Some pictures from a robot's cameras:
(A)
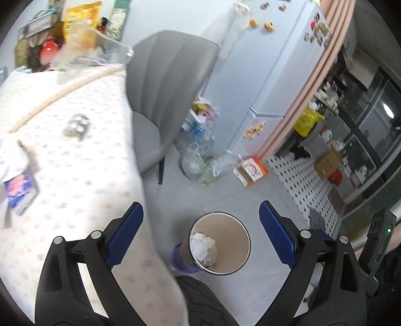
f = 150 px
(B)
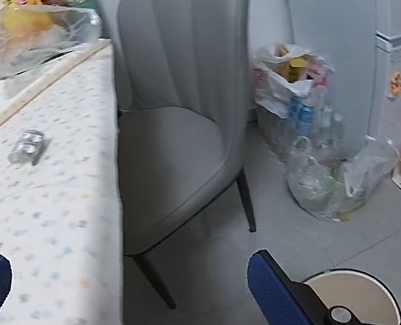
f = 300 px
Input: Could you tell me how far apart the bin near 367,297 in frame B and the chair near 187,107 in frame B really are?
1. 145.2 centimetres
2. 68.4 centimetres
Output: 2. 68.4 centimetres
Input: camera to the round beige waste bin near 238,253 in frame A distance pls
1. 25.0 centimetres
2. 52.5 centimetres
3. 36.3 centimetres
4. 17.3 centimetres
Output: 2. 52.5 centimetres
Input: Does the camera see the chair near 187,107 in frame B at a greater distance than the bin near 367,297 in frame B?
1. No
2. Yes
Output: 2. Yes
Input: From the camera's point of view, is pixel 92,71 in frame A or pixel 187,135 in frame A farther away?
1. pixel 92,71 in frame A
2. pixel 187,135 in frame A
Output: 2. pixel 187,135 in frame A
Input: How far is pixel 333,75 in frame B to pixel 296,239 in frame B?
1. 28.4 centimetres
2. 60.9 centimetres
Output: 2. 60.9 centimetres
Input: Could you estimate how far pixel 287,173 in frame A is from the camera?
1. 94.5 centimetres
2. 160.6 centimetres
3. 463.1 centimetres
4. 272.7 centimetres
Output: 2. 160.6 centimetres
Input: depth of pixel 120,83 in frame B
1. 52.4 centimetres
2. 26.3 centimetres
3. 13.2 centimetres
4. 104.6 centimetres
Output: 4. 104.6 centimetres
